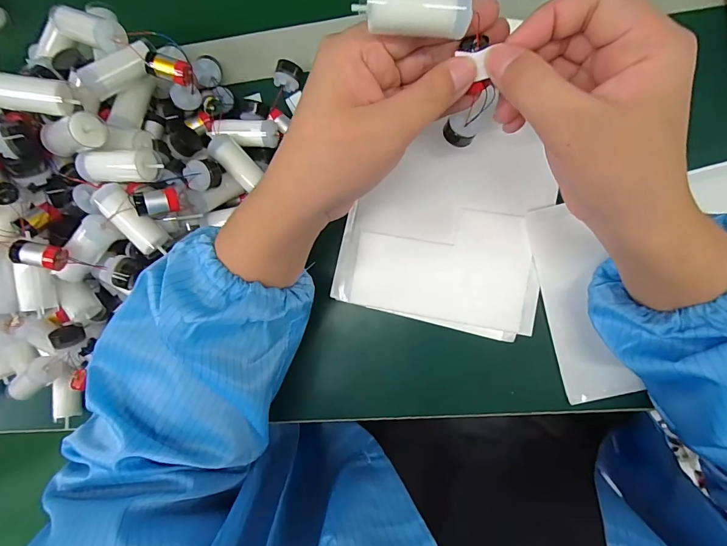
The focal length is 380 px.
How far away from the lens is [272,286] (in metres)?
0.237

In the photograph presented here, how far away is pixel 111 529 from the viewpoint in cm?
20.0

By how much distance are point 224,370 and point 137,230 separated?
10.8cm

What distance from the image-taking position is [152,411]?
24.2 cm

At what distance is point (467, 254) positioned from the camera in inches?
11.94

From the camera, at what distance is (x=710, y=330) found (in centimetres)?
20.2

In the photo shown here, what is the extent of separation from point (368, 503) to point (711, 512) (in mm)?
222

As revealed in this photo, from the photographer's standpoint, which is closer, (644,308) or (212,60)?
(644,308)

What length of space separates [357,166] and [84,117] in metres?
0.166

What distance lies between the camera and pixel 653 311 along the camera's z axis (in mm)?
230

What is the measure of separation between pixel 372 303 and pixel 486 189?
126mm

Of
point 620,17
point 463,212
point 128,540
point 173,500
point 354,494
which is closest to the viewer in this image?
point 620,17

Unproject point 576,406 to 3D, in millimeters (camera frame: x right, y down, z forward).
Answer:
(163, 102, 289)

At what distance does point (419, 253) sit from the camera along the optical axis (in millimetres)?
309

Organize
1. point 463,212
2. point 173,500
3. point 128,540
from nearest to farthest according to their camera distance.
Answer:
point 128,540 < point 173,500 < point 463,212

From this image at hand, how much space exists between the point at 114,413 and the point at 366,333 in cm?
18.7

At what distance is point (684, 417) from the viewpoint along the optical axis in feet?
0.811

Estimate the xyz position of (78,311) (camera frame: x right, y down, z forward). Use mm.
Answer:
(-202, 27, 269)

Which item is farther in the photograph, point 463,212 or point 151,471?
point 463,212

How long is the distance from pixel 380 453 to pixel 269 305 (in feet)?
0.539

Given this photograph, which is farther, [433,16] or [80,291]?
[80,291]

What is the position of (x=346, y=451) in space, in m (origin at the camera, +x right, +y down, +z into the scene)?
(-0.015, 0.158, 0.338)

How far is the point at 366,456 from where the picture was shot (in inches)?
12.18
